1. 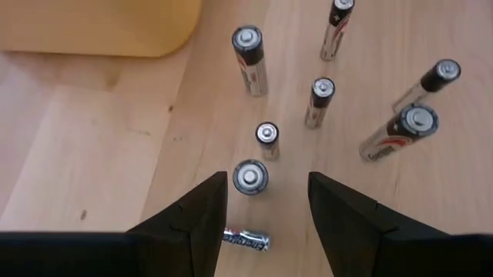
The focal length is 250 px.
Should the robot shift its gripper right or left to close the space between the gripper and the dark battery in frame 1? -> right
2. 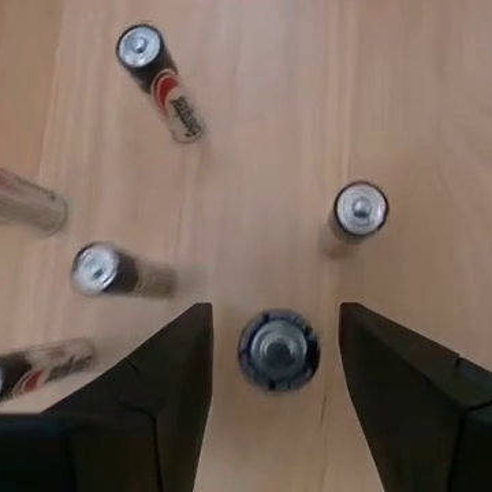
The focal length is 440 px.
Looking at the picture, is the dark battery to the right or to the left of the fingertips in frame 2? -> left
